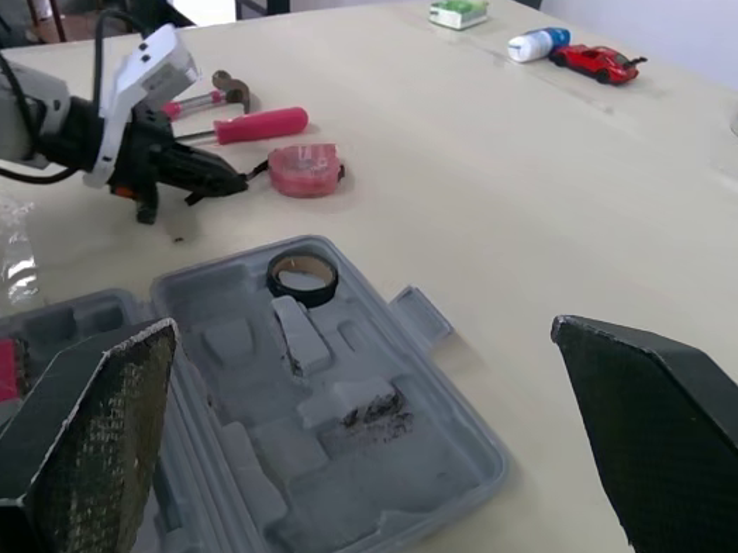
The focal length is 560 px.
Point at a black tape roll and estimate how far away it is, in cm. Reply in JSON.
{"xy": [292, 261], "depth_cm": 35.9}
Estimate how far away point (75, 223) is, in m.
0.41
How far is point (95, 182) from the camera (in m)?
0.38
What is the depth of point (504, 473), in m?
0.26
